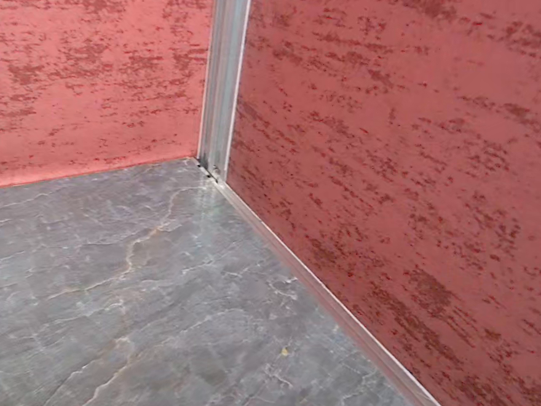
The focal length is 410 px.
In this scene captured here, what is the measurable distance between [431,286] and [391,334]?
6.6cm

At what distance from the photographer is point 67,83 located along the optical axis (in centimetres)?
44.6

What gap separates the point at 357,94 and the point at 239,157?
0.209 meters

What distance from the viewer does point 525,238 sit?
31.9cm

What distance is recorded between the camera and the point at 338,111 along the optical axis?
42.6cm

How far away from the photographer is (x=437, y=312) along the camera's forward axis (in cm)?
37.5

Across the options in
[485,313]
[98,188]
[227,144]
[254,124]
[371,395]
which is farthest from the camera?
[227,144]

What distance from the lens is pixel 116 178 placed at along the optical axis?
48.3cm

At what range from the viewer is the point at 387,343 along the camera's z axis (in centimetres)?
42.1

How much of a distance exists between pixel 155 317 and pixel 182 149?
1.002 feet

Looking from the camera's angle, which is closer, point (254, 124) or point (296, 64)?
point (296, 64)

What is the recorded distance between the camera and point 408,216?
1.255 feet

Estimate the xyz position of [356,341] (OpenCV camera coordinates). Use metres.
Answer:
(0.065, 0.107, 0.365)

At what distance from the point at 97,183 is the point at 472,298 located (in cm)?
38.1

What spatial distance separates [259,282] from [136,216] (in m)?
0.150

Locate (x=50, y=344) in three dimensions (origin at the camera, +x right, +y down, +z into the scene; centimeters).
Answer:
(-16.8, 10.2, 28.2)

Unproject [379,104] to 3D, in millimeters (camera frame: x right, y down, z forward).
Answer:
(84, -77, 390)

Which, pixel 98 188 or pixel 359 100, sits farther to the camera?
pixel 98 188

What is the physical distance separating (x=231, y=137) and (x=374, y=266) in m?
0.263

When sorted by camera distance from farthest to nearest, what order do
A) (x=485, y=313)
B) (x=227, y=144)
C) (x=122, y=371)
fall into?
(x=227, y=144) → (x=485, y=313) → (x=122, y=371)

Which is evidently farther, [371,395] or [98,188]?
[98,188]

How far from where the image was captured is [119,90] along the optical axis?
0.492 meters

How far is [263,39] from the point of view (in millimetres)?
498
